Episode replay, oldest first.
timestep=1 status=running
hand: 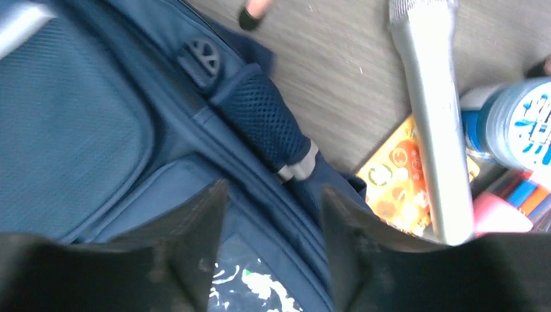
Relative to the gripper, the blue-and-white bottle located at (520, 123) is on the right.
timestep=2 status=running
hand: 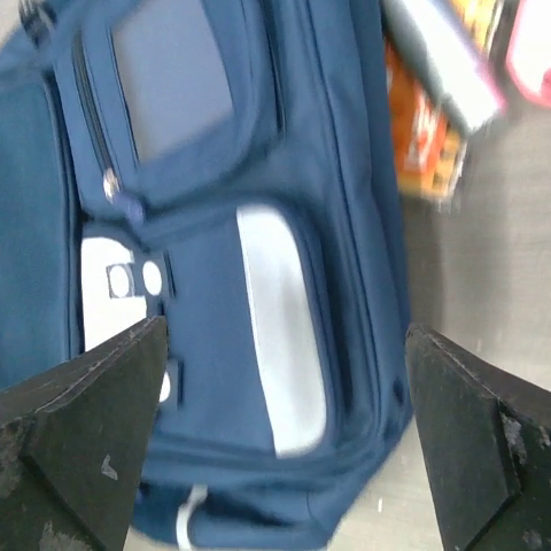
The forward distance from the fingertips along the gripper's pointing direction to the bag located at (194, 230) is 94 mm.
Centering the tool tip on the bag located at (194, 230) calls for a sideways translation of 47 mm left.
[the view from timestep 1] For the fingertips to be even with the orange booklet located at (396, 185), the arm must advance 61 mm.
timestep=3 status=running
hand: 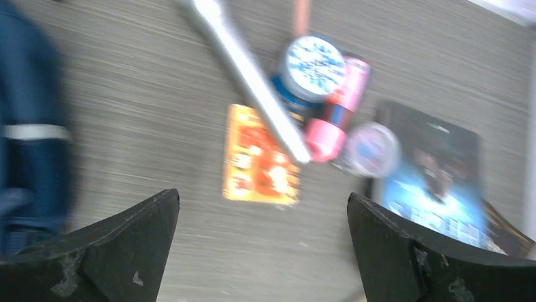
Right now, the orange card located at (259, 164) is 182 mm from the gripper tips.
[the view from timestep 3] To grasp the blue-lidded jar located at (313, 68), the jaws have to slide right.
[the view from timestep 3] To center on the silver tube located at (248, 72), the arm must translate left.
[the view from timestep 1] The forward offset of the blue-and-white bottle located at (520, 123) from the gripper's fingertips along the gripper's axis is 55 mm.
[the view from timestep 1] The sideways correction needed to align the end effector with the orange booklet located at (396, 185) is 112 mm right.
